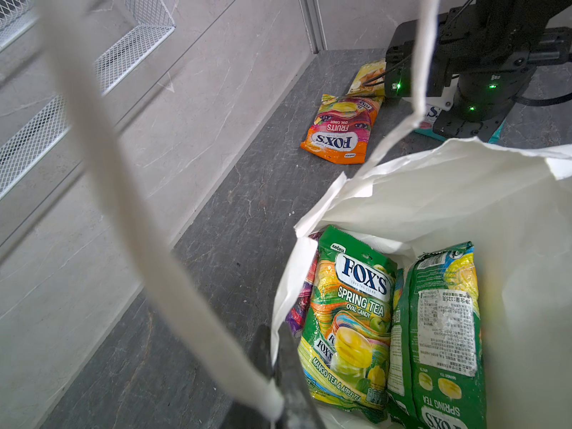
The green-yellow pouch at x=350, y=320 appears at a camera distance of 237 mm.
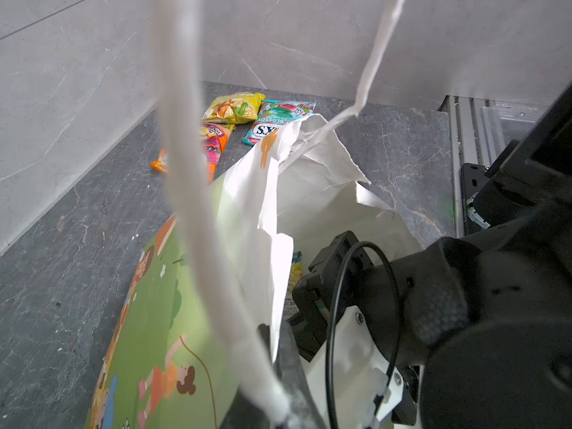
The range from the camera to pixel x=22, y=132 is 405 mm.
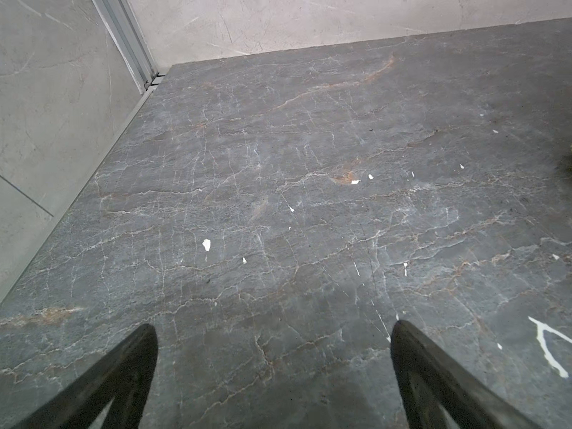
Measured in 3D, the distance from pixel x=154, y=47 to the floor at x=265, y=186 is 378 mm.
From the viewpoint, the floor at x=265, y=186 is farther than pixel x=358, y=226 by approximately 31 mm.
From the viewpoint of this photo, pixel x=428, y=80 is 278 mm away.
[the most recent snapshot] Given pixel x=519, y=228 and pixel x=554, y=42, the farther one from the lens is pixel x=554, y=42.
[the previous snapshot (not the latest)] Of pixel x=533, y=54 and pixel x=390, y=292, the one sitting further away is pixel x=533, y=54.
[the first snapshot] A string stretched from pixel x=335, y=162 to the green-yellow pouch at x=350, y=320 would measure 309 mm.
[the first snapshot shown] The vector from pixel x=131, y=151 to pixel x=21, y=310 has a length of 299 mm.
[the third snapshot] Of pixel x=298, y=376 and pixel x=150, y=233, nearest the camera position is pixel x=298, y=376.
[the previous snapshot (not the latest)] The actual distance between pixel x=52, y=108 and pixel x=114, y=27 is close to 224 mm.
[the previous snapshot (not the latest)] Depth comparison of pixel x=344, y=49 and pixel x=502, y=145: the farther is pixel x=344, y=49.
